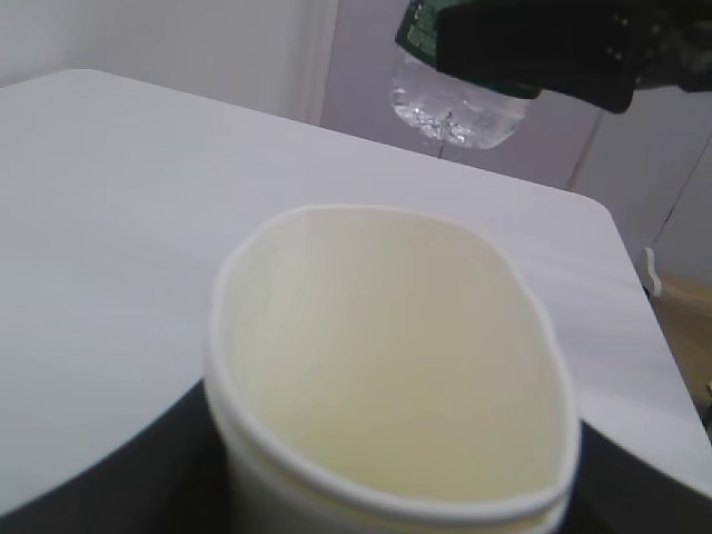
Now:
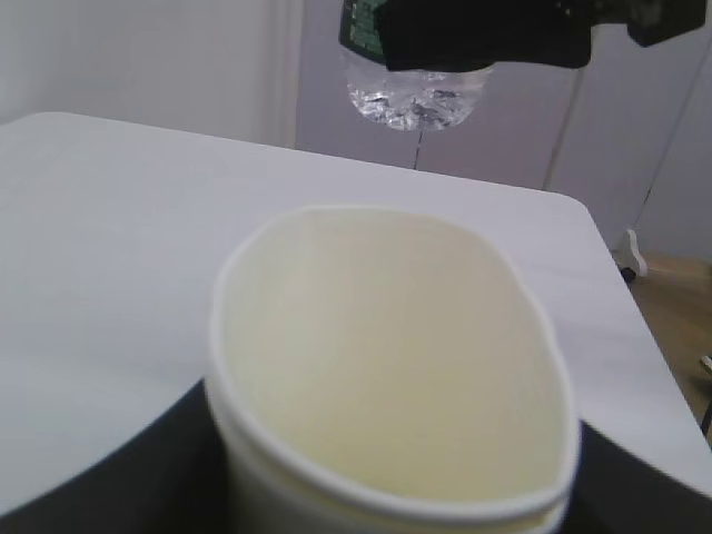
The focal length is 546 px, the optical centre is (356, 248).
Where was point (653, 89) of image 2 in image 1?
[687, 108]
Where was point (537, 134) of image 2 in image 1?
[565, 141]
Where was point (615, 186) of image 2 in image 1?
[638, 202]
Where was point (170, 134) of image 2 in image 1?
[202, 100]
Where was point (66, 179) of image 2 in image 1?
[97, 133]
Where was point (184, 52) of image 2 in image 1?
[221, 24]
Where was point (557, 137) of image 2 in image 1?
[585, 147]
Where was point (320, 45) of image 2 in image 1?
[356, 32]
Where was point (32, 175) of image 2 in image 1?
[65, 125]
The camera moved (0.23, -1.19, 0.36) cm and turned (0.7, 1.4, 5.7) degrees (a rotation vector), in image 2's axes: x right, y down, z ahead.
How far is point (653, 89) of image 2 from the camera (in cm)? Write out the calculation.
Match in image 1: (687, 108)
Lens distortion: small
Corrected for the turn = (687, 108) rotated by (-0.7, -1.4, -5.7) degrees = (653, 86)
Disparity in y = 86 - 89 = -3 px, too small to triangulate
Depth by eye ≈ 152.9 cm
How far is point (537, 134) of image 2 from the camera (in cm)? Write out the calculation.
Match in image 1: (565, 141)
Lens distortion: small
Corrected for the turn = (565, 141) rotated by (-0.7, -1.4, -5.7) degrees = (538, 129)
Disparity in y = 129 - 134 = -5 px, too small to triangulate
Depth by eye ≈ 155.6 cm
